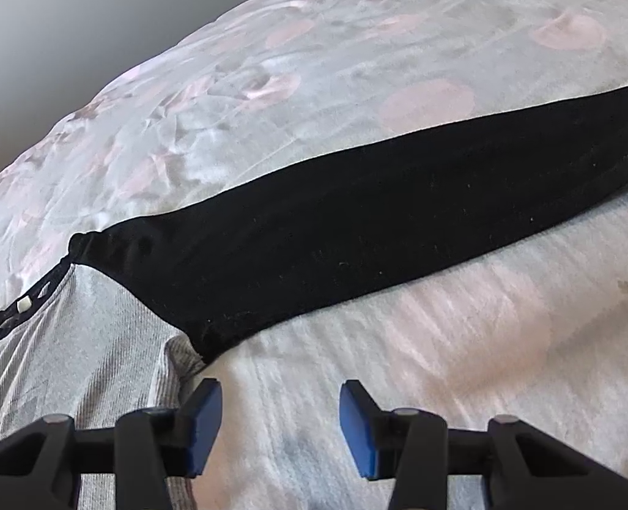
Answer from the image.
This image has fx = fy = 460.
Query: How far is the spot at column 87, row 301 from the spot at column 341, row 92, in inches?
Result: Around 10.5 inches, point to point.
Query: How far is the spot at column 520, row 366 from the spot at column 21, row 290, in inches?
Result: Around 18.3 inches, point to point.
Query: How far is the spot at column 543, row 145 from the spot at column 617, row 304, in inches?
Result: Around 4.2 inches, point to point.
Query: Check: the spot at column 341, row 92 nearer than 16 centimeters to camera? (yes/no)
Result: no
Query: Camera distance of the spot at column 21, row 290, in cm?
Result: Close to 41.4 centimeters.
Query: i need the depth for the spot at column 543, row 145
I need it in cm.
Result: About 22.5 centimeters.
